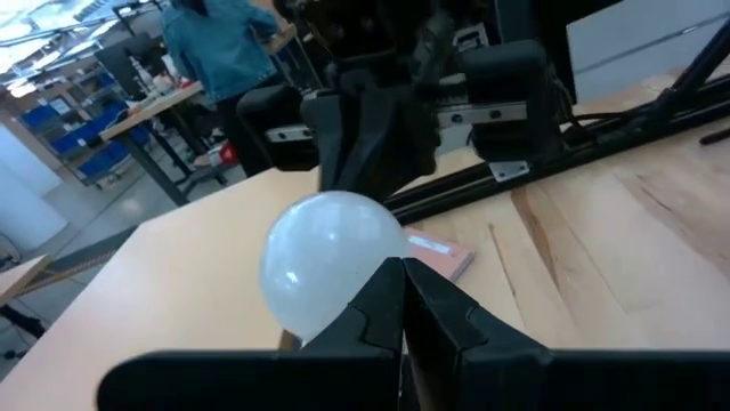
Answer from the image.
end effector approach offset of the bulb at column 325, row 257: 0.3 inches
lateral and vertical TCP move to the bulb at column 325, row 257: 0.9 inches to the left, 0.0 inches up
